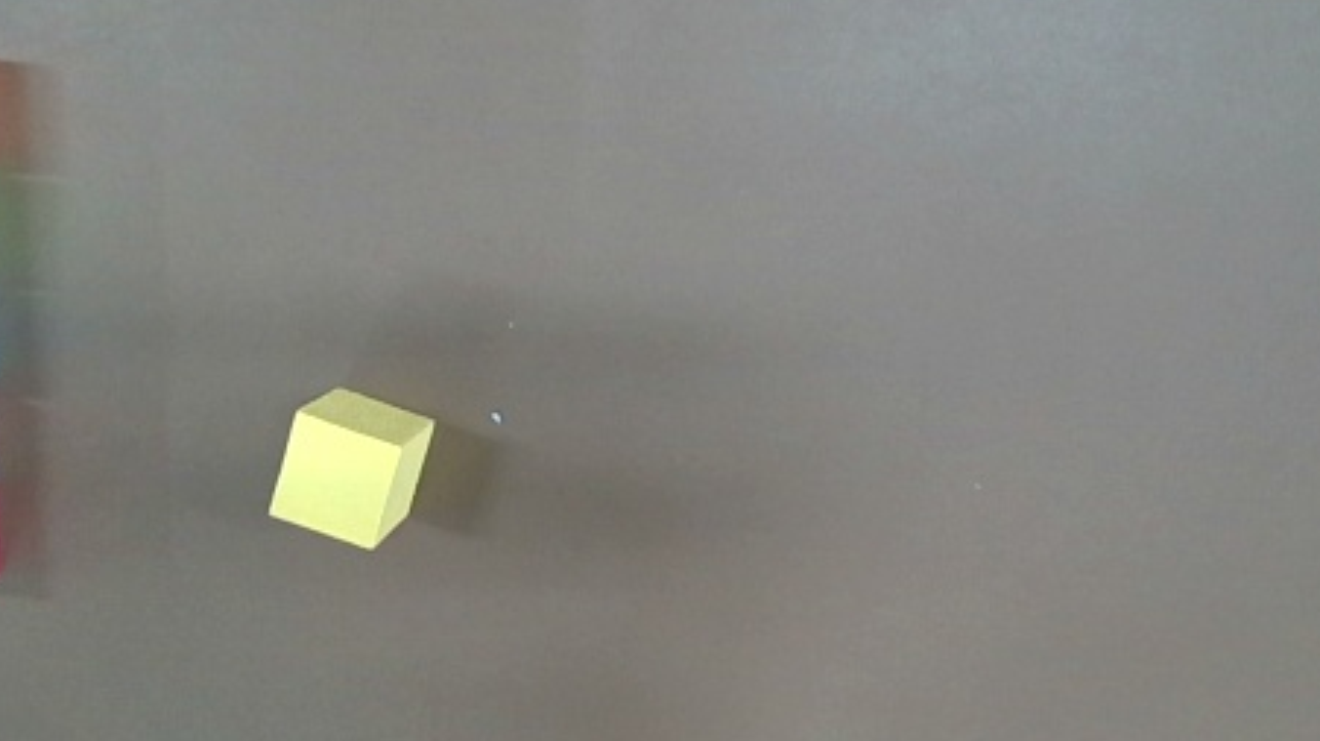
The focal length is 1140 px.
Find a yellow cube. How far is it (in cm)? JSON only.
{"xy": [355, 449], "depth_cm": 60.0}
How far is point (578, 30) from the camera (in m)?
0.611
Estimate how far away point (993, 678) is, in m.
0.680
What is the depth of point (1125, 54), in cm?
60.3
